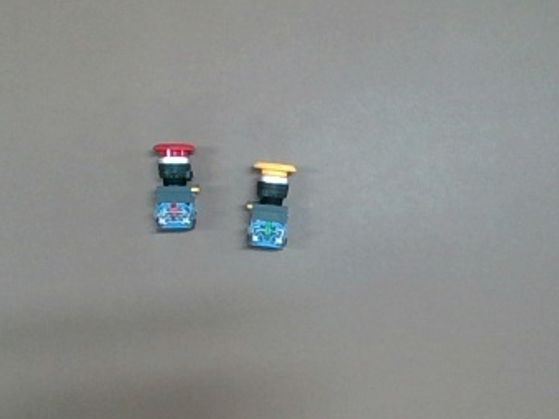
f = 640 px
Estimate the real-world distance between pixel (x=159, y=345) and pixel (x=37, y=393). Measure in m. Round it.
~0.13 meters
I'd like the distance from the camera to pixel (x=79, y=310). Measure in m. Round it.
~0.60 meters
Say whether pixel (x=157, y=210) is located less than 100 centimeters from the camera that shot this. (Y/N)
Y
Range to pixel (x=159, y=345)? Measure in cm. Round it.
~60 centimeters
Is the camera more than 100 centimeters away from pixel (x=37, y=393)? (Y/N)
N
